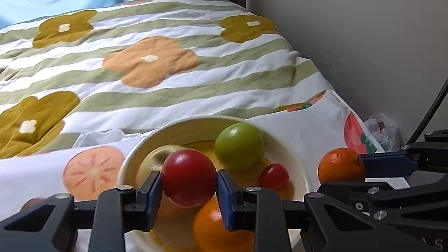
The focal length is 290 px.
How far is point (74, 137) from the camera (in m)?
0.594
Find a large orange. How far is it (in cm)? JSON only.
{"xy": [214, 240], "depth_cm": 22.1}
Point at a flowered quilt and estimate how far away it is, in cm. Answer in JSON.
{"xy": [138, 66], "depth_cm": 82.6}
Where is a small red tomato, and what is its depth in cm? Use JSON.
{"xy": [189, 175], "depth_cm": 14.0}
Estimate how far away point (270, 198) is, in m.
0.100
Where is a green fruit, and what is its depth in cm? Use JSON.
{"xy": [240, 145], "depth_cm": 29.8}
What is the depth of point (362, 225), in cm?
7.6
